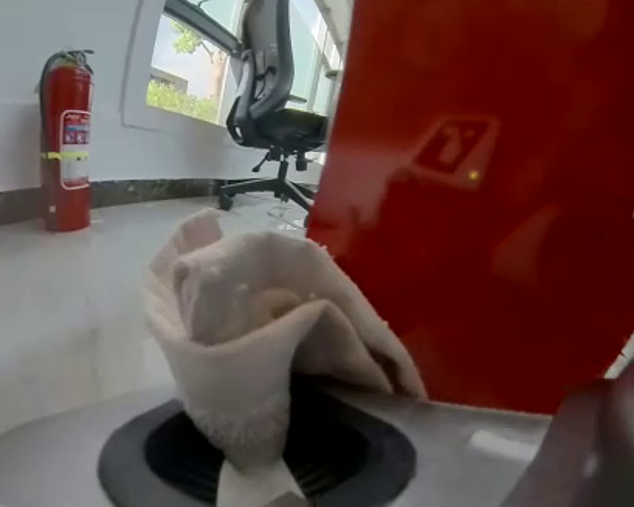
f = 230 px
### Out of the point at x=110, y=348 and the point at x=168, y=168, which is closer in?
point at x=110, y=348

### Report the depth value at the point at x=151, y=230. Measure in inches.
20.8

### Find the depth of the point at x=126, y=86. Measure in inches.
20.1

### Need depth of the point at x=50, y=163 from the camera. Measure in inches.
11.2

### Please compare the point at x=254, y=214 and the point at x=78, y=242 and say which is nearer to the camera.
point at x=78, y=242

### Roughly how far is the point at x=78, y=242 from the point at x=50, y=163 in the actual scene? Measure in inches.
8.0

